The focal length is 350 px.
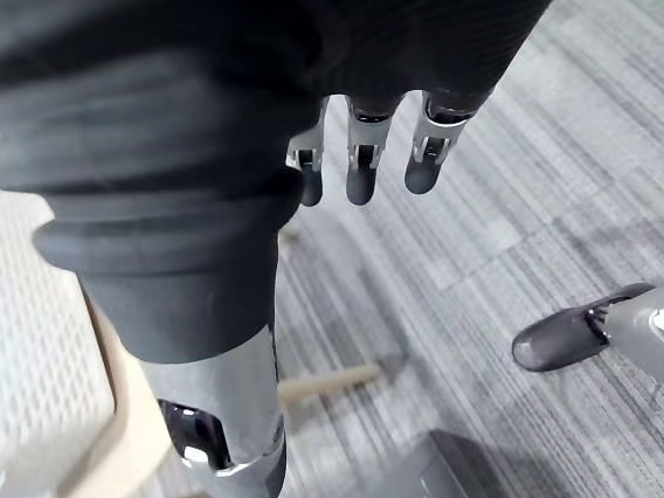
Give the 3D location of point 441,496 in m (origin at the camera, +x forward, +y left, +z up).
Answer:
(0.523, -0.165, -0.373)

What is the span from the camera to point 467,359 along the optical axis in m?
0.587

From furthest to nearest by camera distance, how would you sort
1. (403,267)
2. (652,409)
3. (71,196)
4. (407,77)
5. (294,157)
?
(403,267) > (652,409) > (294,157) > (407,77) > (71,196)

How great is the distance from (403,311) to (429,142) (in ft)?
1.758

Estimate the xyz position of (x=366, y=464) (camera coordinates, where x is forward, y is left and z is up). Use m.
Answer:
(0.628, -0.063, -0.394)

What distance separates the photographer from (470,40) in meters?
0.064

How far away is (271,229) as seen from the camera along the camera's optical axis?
6.3 cm

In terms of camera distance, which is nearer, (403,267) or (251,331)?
(251,331)

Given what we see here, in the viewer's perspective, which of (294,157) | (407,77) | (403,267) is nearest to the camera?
(407,77)

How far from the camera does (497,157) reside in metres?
0.627

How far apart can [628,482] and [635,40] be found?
645 mm

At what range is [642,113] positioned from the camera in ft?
1.828

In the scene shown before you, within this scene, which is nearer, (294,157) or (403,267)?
(294,157)

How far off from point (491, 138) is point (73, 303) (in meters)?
0.664

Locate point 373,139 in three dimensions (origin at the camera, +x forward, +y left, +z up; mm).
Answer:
(149, -17, 45)

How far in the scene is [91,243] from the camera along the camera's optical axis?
4.7 cm

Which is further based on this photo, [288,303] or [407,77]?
[288,303]

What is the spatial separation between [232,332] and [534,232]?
621 millimetres

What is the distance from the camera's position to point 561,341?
19.93 inches

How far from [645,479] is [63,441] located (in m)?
0.699

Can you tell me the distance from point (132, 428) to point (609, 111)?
0.762 m

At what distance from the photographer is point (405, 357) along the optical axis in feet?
2.078

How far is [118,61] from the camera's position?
3.9 cm
